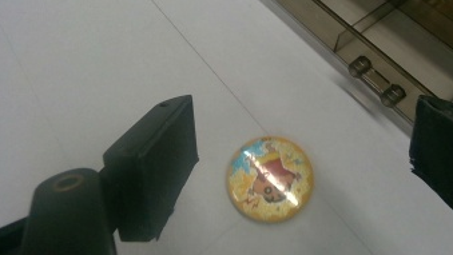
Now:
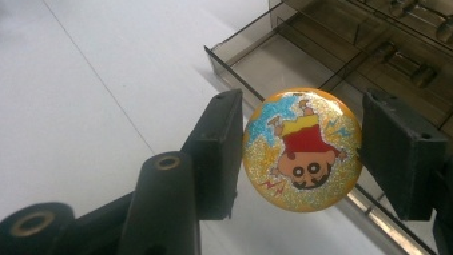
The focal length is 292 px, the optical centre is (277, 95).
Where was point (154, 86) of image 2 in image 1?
out of view
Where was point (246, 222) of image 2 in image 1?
[301, 128]
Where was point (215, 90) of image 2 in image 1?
[264, 5]
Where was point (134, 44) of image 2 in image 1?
out of view
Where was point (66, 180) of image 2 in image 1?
[110, 76]
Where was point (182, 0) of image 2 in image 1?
out of view
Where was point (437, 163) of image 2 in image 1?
on the gripper
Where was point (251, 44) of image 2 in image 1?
out of view
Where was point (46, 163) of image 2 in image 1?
[87, 58]
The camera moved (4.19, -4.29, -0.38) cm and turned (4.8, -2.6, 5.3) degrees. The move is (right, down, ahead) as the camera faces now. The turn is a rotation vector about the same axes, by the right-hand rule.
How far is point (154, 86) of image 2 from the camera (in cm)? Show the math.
In image 1: out of view, so can't triangulate
Depth by eye ≈ 22.8 cm
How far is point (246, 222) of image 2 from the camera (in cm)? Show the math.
In image 1: (301, 128)
Lens distortion: small
Corrected for the turn = (301, 128) rotated by (-4.8, 2.6, -5.3) degrees = (319, 150)
Shift in x = 319 − 246 = 73 px
Pixels from centre = 319 − 277 = 42 px
Depth = (focal length × move right − pixels from centre × move ahead) ÷ shift = (292 × 4.19 − 42 × (-0.38)) ÷ 73 = (1223.48 − (-15.96)) ÷ 73 = 1239.44 ÷ 73 = 17.0 cm
